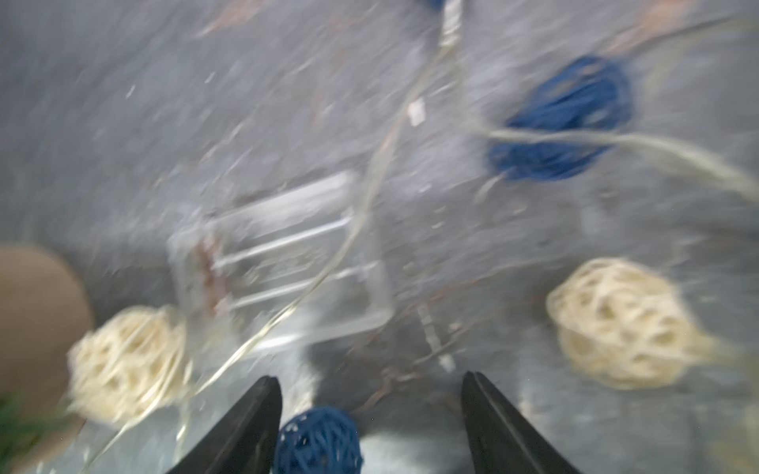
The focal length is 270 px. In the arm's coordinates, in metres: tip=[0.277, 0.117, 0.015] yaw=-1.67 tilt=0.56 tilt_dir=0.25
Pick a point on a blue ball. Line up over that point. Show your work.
Blue ball: pixel (563, 119)
Going straight down, the gripper lands at: (378, 375)
Error right in the picture ≈ 0.064 m
Error up in the picture ≈ 0.087 m
Picture right, in the arm's axes = (cos(yaw), sin(yaw)) = (cos(-1.67), sin(-1.67)) = (-0.099, -0.995)
Picture up, in the arm's axes = (-sin(yaw), cos(yaw)) = (0.995, -0.099)
Move = error right × picture right + error up × picture up = 0.064 × (-0.099, -0.995) + 0.087 × (0.995, -0.099) = (0.080, -0.072) m
Target = tip + move = (0.277, 0.117) + (0.080, -0.072) = (0.357, 0.045) m
Distance to move = √(0.080² + (-0.072)²) = 0.108 m
Already lined up (within 0.02 m)? 0.108 ≥ 0.02, so no
